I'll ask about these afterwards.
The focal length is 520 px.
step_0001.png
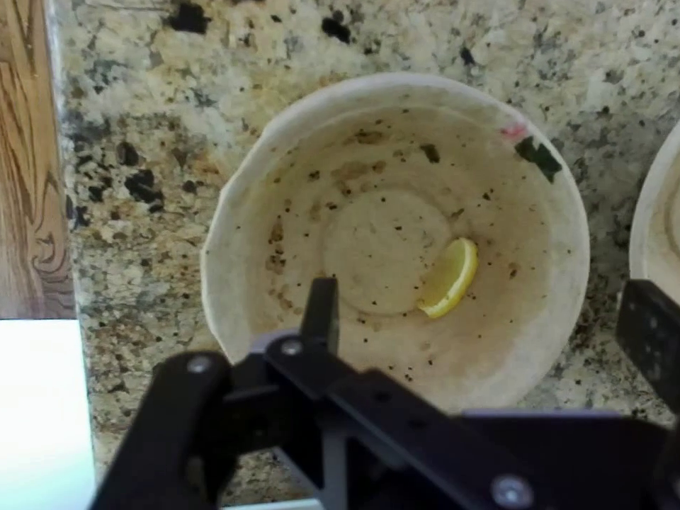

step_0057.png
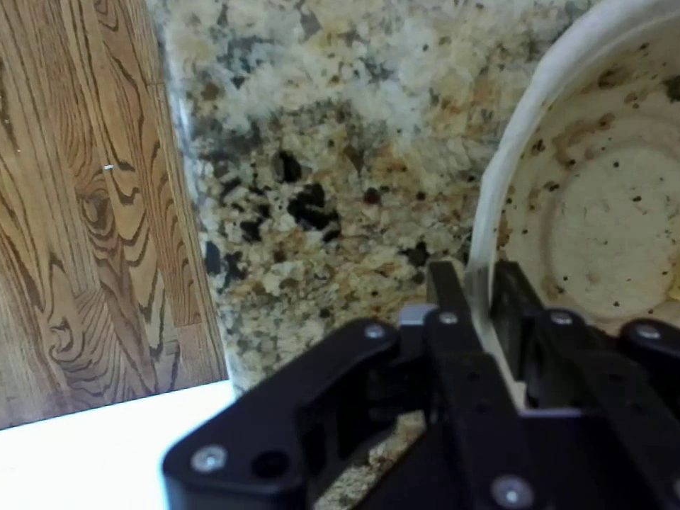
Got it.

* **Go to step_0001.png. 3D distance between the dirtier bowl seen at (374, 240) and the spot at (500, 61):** 131 millimeters
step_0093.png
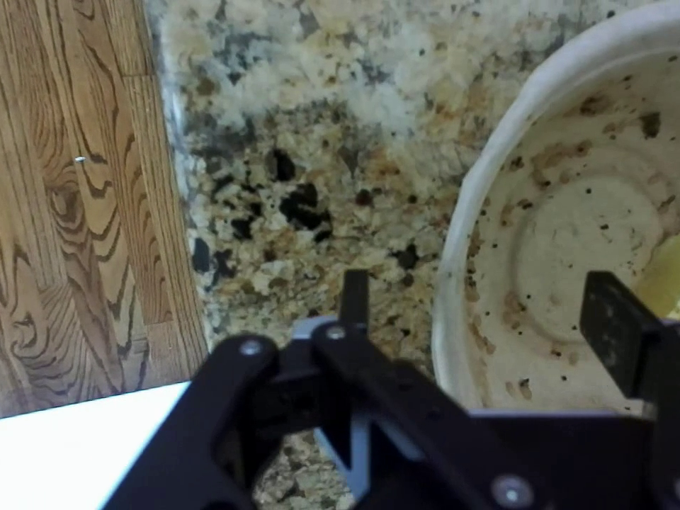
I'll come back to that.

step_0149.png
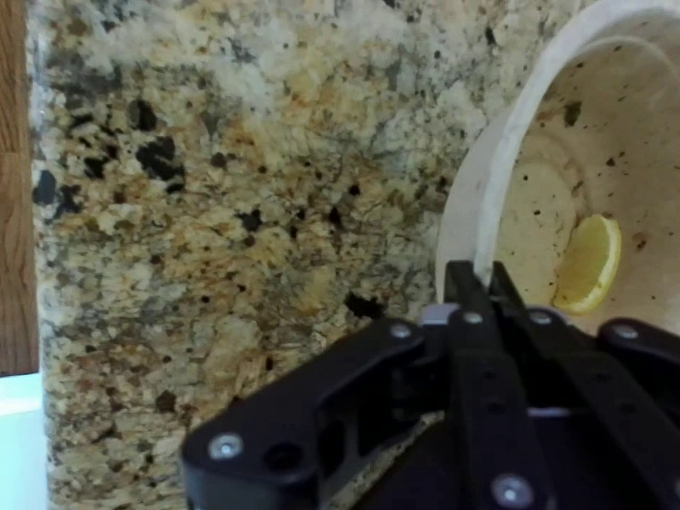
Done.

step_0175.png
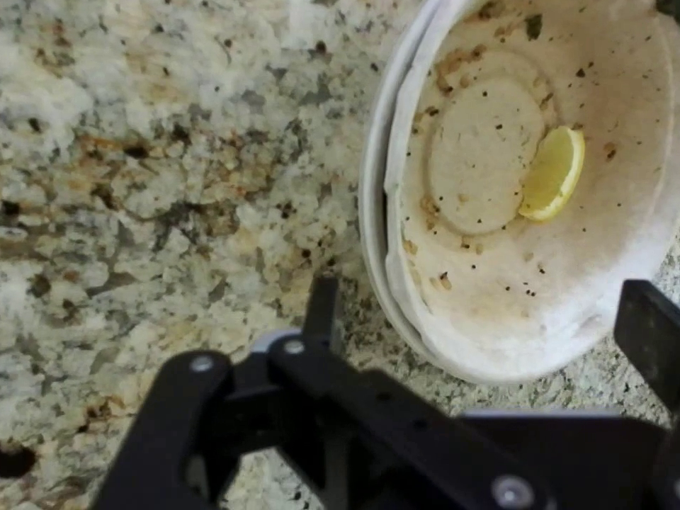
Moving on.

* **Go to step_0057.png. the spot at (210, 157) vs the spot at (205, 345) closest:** the spot at (210, 157)
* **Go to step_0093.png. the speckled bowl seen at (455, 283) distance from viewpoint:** 179 millimeters
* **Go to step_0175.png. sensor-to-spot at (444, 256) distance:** 281 millimeters
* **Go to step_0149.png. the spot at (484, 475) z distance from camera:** 69 millimeters
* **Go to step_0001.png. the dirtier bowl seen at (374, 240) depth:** 322 millimeters
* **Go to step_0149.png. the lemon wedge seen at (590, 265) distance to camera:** 267 millimeters
